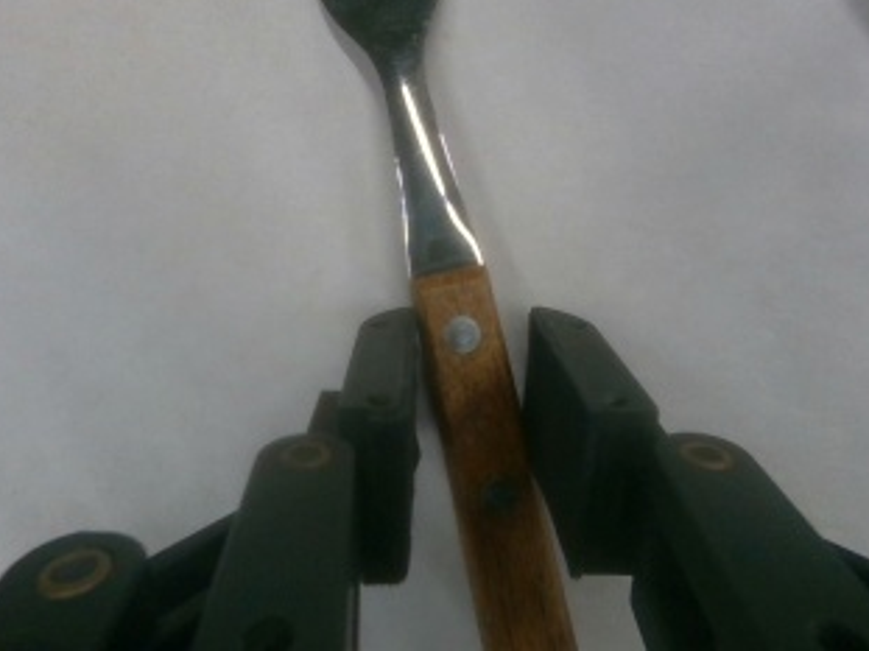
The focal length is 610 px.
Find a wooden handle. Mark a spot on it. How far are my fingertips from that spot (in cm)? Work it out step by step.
Where the fingertips would meet: pixel (466, 351), depth ≈ 11.2 cm
Wooden handle: pixel (523, 618), depth ≈ 8.3 cm
Forward = object depth - fingertip depth = 8.3 - 11.2 = -2.9 cm
Right of the fingertips ≈ 0.6 cm
Down from the fingertips ≈ 3.5 cm
Total distance = √(forward² + right² + down²) = √((-2.9)² + 0.6² + 3.5²) = 4.6 cm
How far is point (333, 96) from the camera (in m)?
0.115
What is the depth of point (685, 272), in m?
0.112
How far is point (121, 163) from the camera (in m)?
0.117
